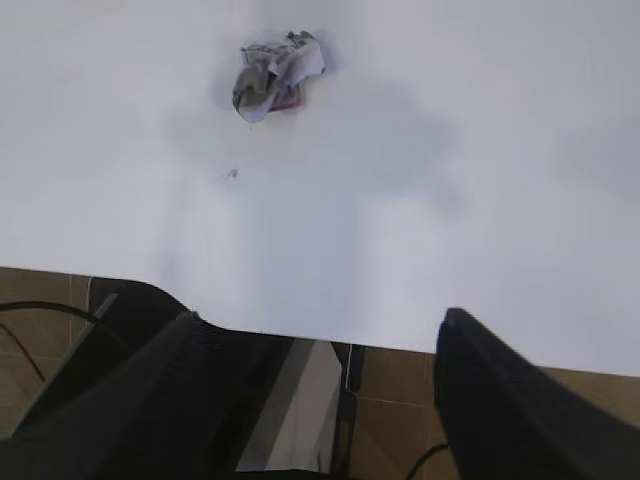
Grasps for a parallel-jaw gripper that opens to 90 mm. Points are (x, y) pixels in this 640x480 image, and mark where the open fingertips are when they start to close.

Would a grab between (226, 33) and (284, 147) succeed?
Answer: Yes

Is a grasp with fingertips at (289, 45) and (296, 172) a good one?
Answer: No

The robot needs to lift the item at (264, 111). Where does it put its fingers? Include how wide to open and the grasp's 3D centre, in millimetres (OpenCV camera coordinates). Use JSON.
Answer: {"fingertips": [[253, 29], [301, 117]], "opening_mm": 56, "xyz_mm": [-26, -85, 282]}

